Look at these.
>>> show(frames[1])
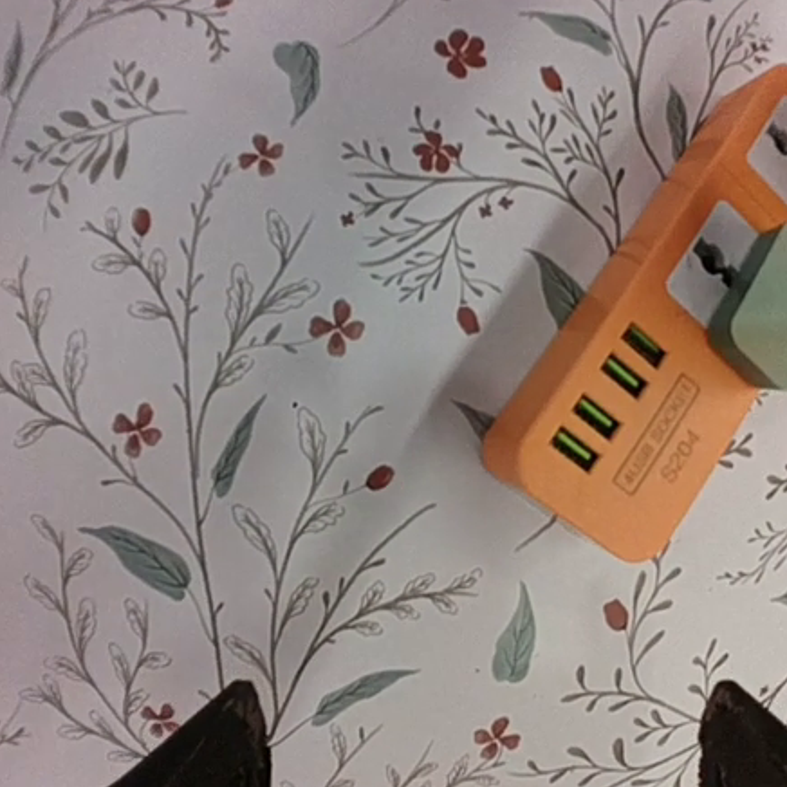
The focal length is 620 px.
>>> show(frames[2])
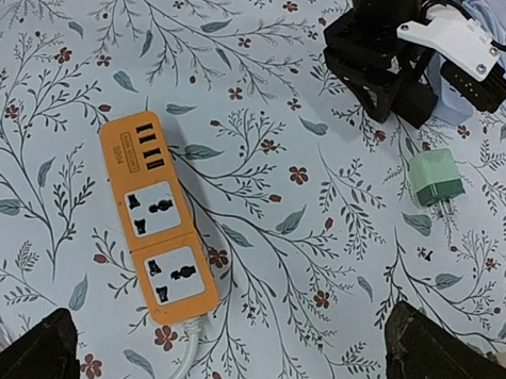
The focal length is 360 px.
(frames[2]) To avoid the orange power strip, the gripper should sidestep right.
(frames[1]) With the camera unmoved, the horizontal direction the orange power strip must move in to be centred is left.
